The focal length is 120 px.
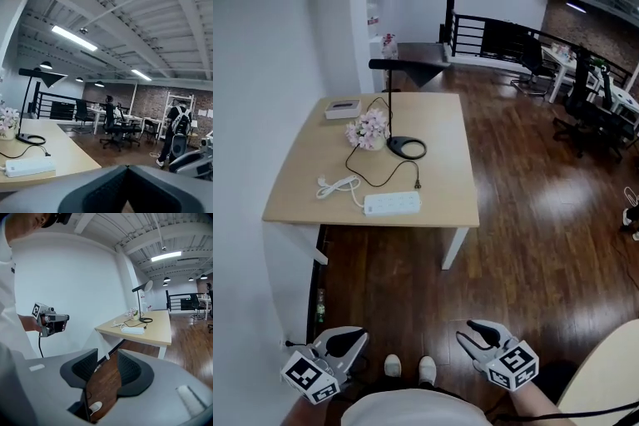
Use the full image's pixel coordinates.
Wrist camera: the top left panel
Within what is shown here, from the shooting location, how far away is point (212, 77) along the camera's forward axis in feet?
10.524

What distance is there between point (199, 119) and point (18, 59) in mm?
7865

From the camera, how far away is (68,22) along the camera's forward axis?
2821 mm

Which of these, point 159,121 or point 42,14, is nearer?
point 42,14

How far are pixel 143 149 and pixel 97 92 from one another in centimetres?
335.0

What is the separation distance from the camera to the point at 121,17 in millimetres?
2233

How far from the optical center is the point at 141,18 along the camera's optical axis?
207.5 centimetres

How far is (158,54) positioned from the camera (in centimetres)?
333.8

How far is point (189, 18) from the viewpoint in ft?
4.359

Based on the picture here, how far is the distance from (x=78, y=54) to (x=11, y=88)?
346.1cm

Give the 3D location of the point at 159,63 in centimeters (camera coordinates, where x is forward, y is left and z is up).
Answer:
(352.0, -170.8, 140.5)

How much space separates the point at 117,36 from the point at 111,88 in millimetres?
2880

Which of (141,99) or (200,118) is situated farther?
(141,99)

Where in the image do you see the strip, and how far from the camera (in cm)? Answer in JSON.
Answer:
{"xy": [30, 169], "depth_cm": 44.7}

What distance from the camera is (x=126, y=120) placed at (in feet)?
11.376

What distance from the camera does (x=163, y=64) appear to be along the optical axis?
3644mm

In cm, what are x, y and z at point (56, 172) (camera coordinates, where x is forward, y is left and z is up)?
(51.9, 24.2, -31.0)

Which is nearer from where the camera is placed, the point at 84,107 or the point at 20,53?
the point at 84,107
